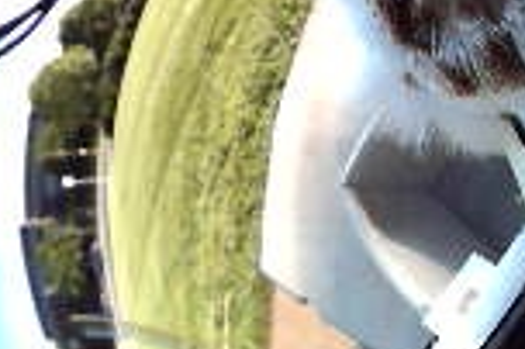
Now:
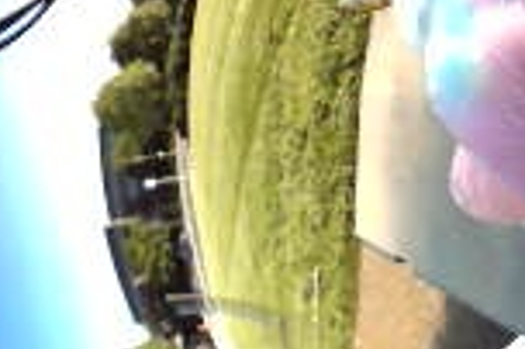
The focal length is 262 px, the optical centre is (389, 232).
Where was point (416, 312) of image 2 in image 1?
[330, 344]
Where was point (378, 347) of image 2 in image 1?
out of view
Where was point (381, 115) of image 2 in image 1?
[294, 150]
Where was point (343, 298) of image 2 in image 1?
[255, 328]
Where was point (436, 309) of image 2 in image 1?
[350, 343]
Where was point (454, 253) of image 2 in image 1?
[357, 300]
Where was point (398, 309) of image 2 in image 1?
[313, 339]
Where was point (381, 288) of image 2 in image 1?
[295, 318]
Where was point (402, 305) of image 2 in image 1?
[316, 336]
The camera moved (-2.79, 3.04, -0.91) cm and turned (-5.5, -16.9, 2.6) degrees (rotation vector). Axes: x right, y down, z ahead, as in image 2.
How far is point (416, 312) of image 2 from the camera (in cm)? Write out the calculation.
Same point in image 1: (330, 344)
Lens distortion: too large to triangulate
Depth by eye ~ 127.4 cm
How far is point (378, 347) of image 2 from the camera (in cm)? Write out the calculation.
Same point in image 1: out of view, so can't triangulate
Depth by eye ~ 160.8 cm
